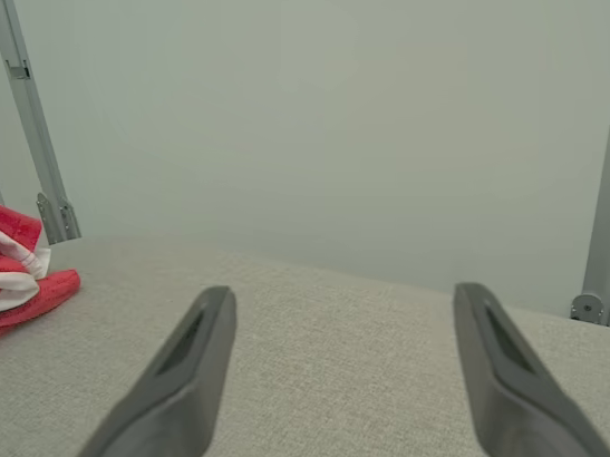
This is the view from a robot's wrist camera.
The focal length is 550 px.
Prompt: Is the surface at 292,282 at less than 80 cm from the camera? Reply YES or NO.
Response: YES

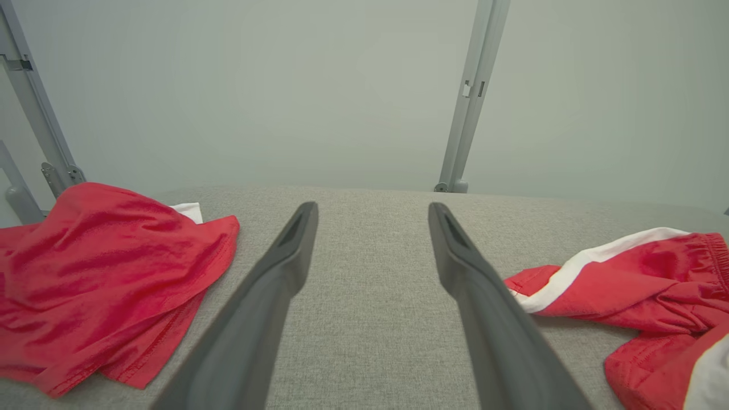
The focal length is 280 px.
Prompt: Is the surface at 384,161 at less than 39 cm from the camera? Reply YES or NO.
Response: NO

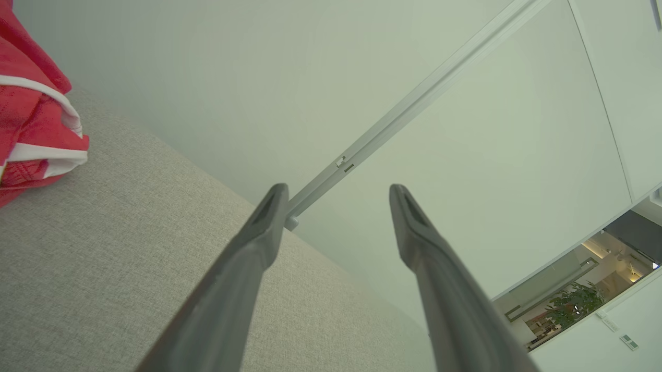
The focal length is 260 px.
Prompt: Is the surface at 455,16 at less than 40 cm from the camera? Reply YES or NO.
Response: NO

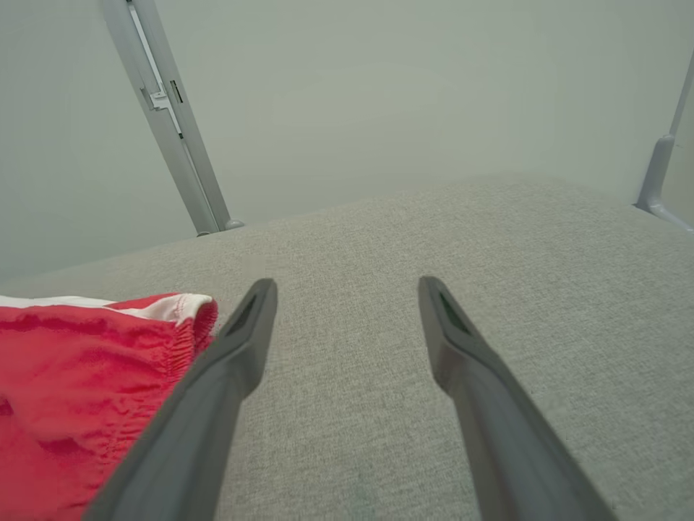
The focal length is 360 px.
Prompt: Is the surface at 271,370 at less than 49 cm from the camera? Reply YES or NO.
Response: YES

